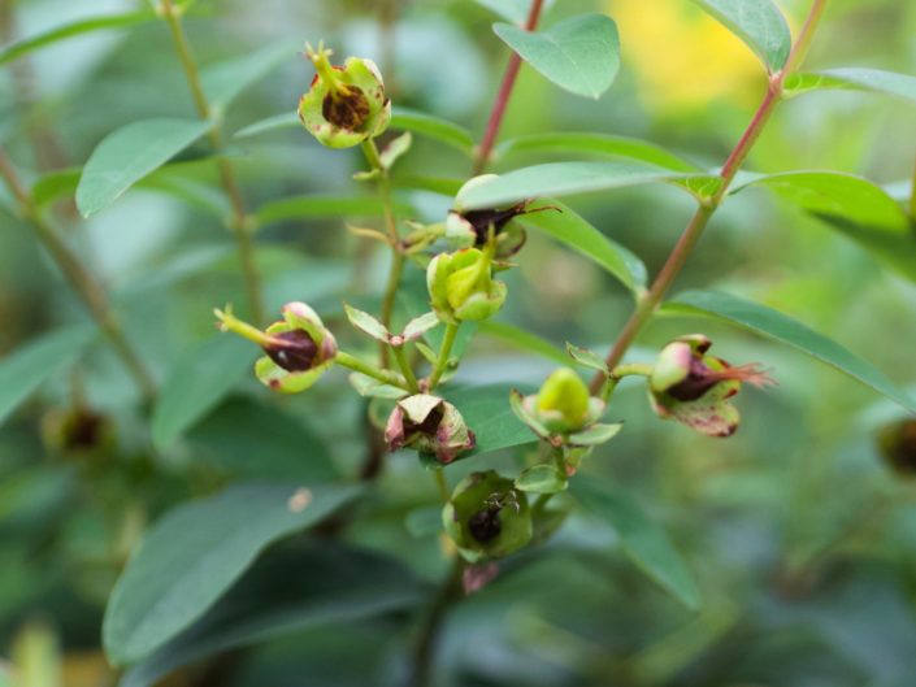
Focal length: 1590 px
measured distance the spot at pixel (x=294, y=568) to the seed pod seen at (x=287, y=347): 8.4 cm
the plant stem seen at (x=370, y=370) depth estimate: 20.0 cm
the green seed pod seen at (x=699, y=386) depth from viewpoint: 19.5 cm
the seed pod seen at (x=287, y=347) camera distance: 19.4 cm
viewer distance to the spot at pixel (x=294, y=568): 26.9 cm
